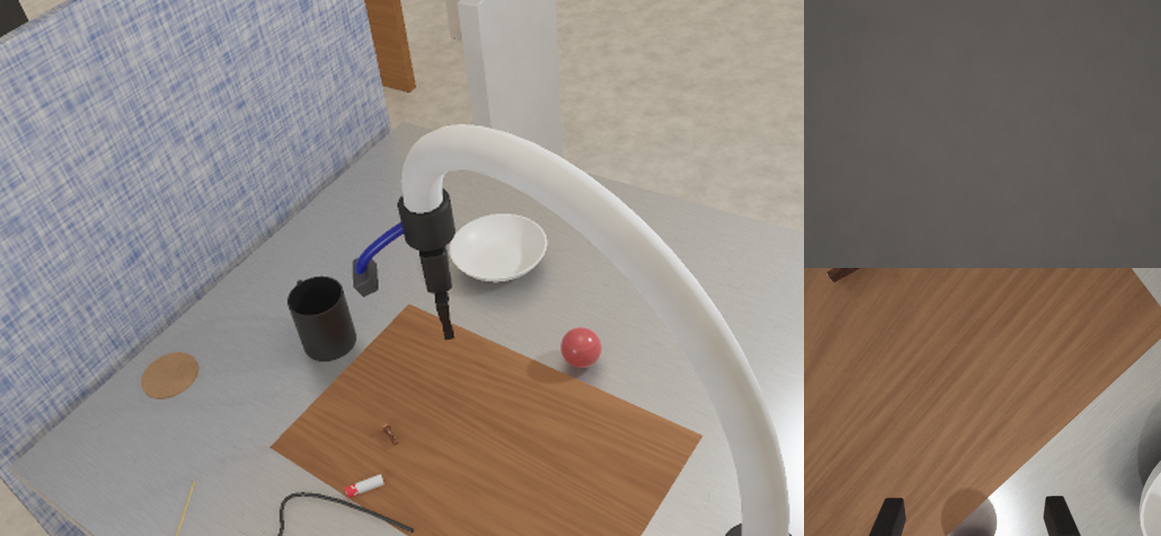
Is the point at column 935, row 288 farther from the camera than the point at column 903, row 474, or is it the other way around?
The point at column 903, row 474
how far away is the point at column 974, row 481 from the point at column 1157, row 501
199 millimetres
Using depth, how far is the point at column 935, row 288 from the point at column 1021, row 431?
143 millimetres
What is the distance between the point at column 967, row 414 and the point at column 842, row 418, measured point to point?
109 millimetres
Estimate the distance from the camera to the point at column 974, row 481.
269 millimetres
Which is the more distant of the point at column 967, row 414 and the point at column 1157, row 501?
The point at column 1157, row 501
